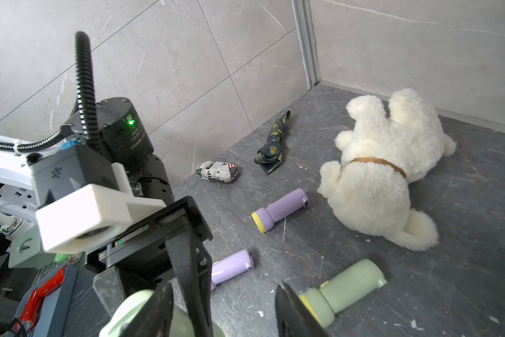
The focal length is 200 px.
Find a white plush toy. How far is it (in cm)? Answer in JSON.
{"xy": [391, 149], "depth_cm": 31.6}
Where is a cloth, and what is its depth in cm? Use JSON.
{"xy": [269, 158], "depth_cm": 54.6}
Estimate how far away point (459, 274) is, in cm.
26.2
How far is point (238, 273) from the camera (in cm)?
39.2
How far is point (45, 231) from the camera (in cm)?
9.4
